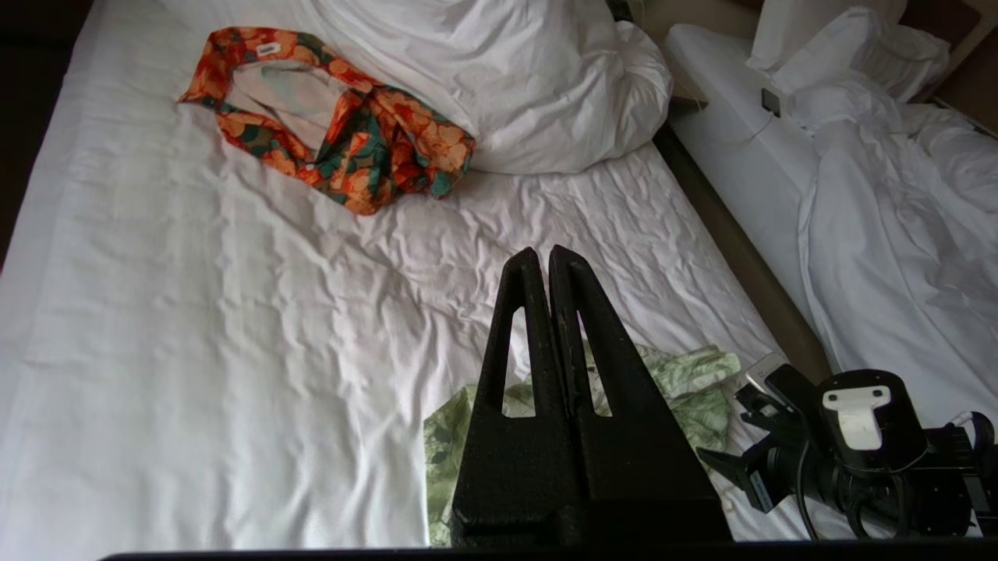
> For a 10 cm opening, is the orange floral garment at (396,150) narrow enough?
No
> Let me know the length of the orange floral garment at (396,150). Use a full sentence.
In the real world, the longest dimension of the orange floral garment at (396,150) is about 44.7 cm.
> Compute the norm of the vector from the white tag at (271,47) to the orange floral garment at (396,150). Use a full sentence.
The orange floral garment at (396,150) lies at a distance from the white tag at (271,47) of about 26.7 cm.
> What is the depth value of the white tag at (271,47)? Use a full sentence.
Along the camera's viewing axis, the white tag at (271,47) is 79.6 cm out.
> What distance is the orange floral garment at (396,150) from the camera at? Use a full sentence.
The orange floral garment at (396,150) appears at a camera distance of 77.8 cm.
